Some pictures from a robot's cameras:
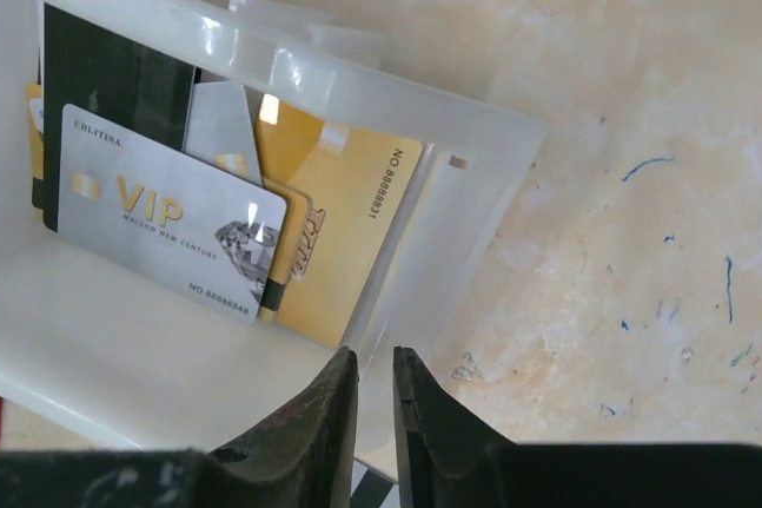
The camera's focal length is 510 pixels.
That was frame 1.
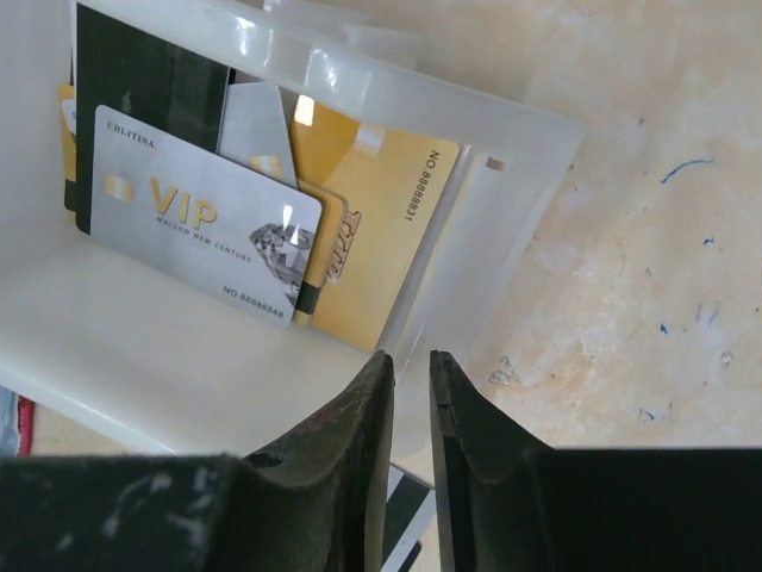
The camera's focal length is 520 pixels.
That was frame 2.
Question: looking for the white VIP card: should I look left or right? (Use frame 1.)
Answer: Left.

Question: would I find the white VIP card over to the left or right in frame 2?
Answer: Left.

